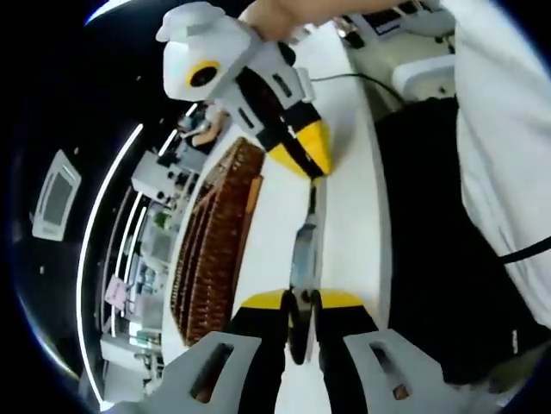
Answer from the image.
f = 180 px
### Find the depth of the spot at (275, 211).
~0.209 m

### depth of the spot at (239, 274)
~0.215 m

### Say how far the spot at (189, 79) is from the spot at (225, 143).
~0.784 m

### How far into the scene is the spot at (376, 359), counting from the camera?
~0.041 m

### Estimate the true distance between the spot at (376, 359) and the spot at (239, 274).
~0.200 m

### From where the camera sits, does the spot at (362, 220) lie nearer than the spot at (191, 225)?
Yes

### Let me check the distance from the spot at (275, 211) to the spot at (191, 225).
~0.310 m

